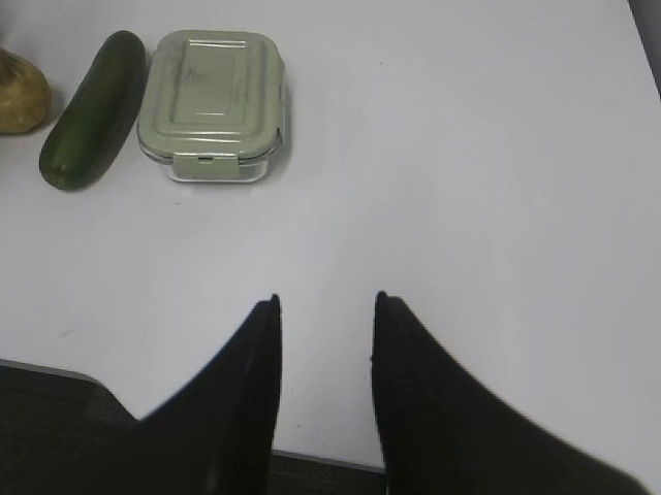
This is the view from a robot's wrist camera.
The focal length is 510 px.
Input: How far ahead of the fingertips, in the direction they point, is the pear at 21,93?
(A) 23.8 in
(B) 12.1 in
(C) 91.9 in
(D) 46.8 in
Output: B
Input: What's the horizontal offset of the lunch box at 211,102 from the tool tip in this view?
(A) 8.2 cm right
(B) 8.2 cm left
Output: B
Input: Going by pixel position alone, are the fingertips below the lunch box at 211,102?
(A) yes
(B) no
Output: A
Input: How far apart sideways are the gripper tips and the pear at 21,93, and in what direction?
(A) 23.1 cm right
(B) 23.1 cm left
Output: B
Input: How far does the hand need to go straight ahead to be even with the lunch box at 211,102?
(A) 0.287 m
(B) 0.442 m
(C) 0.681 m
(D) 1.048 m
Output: A
